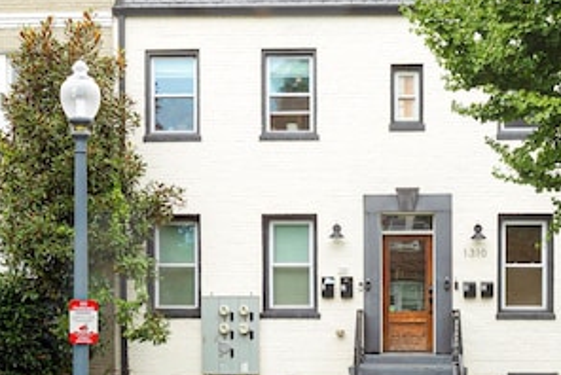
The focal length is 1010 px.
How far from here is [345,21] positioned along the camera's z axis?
667 inches

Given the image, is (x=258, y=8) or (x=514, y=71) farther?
(x=258, y=8)

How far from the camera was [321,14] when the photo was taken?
17.0m

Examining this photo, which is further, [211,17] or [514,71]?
[211,17]

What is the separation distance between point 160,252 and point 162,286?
0.58 meters

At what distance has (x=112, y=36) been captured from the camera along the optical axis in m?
17.5

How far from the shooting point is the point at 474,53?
30.7ft

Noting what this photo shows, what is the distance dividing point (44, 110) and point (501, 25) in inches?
339

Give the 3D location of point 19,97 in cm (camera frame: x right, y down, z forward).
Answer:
(-393, -136, 1601)

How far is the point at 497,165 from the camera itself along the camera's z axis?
53.0 feet

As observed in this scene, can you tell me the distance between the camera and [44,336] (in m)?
16.3

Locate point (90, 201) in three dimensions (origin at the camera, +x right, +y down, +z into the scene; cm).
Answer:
(-283, 22, 1558)

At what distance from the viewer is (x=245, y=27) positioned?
17219 mm

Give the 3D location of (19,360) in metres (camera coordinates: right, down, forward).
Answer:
(-4.01, 2.70, 16.17)

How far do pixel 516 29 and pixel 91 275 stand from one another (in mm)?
9145

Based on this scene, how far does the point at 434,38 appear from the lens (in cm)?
999

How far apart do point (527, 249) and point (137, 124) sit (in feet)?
22.0

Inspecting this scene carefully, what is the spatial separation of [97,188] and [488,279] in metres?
6.38

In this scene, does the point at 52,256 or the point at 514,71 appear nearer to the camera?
the point at 514,71

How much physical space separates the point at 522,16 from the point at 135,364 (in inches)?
393

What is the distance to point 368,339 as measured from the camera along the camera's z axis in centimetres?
1658
